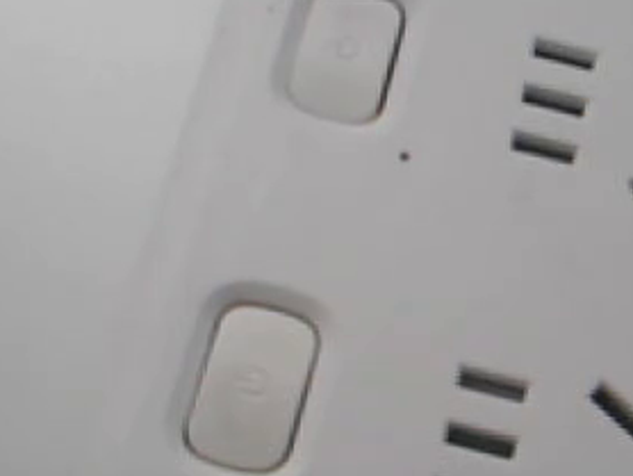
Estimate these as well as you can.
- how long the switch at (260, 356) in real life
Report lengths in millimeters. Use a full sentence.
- Measured end to end, the switch at (260, 356) is approximately 16 millimetres.
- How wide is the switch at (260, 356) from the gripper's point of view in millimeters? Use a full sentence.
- The breadth of the switch at (260, 356) is about 10 millimetres.
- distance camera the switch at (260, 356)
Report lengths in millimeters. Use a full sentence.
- Along the camera's viewing axis, the switch at (260, 356) is 111 millimetres out.
